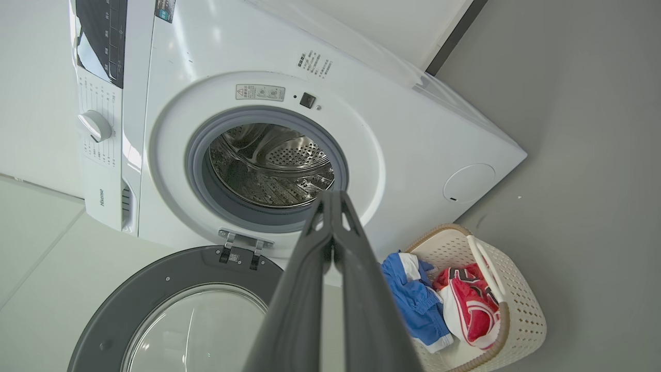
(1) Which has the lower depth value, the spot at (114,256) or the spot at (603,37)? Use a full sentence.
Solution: Between the spot at (114,256) and the spot at (603,37), the one that comes first in depth is the spot at (603,37).
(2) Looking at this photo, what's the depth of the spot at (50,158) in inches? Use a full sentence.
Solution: The spot at (50,158) lies at roughly 44.3 in from the camera.
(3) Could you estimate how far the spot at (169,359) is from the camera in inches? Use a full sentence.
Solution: The camera sees the spot at (169,359) at a depth of 18.8 in.
